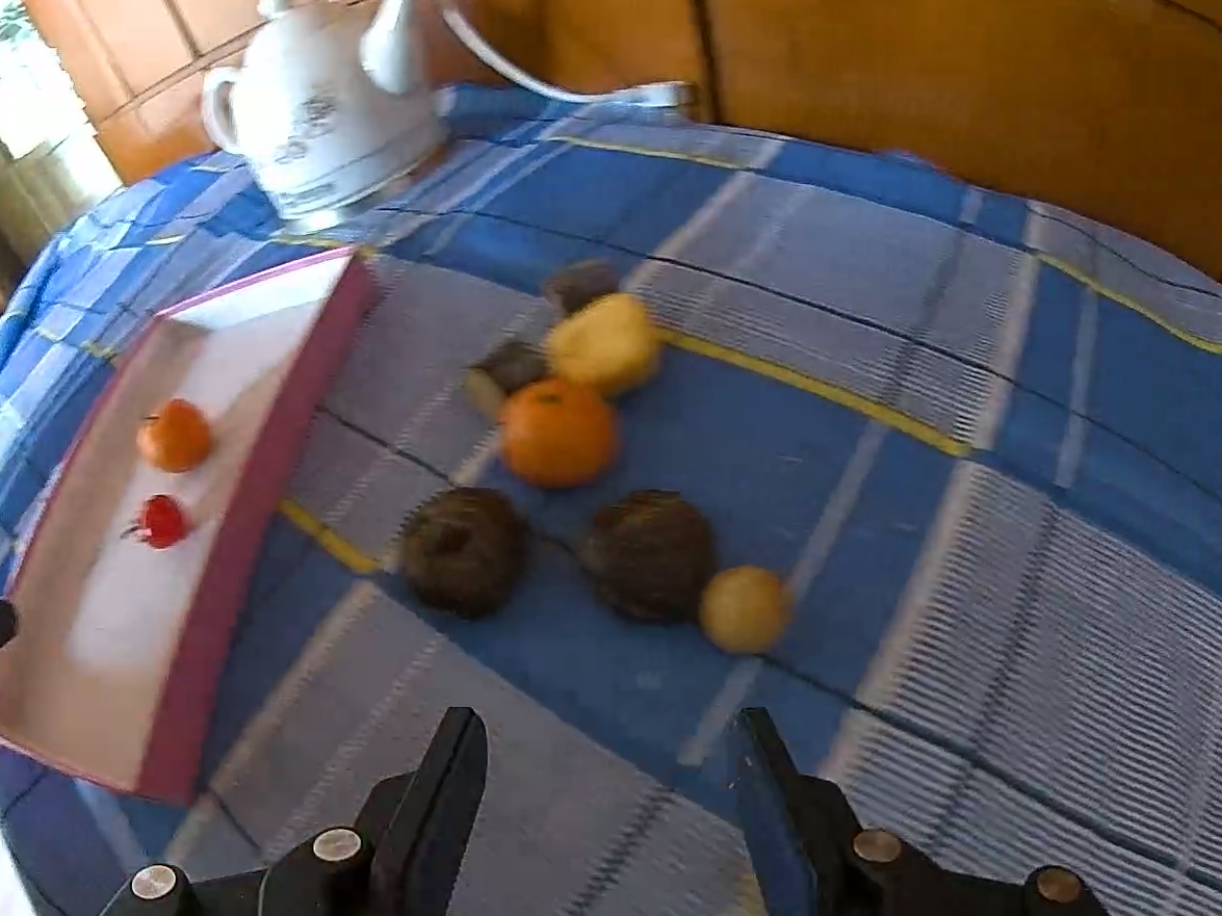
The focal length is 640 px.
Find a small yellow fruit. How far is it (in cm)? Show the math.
Position in the image: (745, 608)
Edge pixels: (725, 651), (763, 568)
Span in the image = √((763 − 725)² + (651 − 568)²) = 91 px
Actual span ≈ 2.7 cm
Depth = focal length × actual span / span in the image = 640 × 2.7 / 91 = 19.0 cm
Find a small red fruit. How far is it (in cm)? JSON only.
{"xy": [164, 520], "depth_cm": 25.0}
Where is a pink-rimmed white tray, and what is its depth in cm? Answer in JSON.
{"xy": [245, 513], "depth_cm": 23.9}
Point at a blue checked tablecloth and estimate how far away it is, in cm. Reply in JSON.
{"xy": [1036, 554], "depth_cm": 19.1}
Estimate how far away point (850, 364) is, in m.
0.246
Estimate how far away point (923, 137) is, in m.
0.318
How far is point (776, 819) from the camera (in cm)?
8.5
